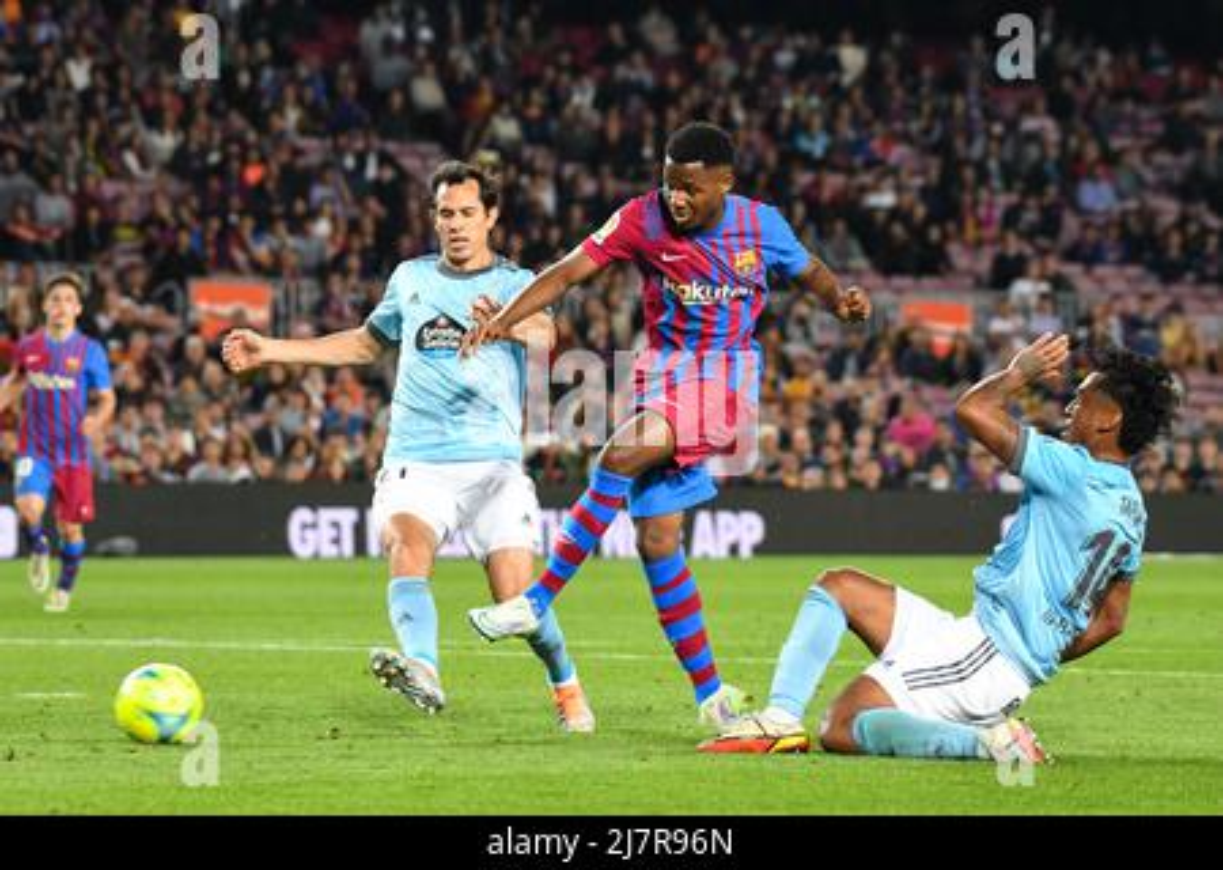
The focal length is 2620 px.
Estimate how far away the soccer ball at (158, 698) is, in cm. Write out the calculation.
Edges: (112, 704), (204, 704)
Actual span ~ 34.3 cm
Span in pixels = 204 - 112 = 92 px
Depth = focal length * actual span / span in pixels = 2620 * 34.3 / 92 = 976.8 cm
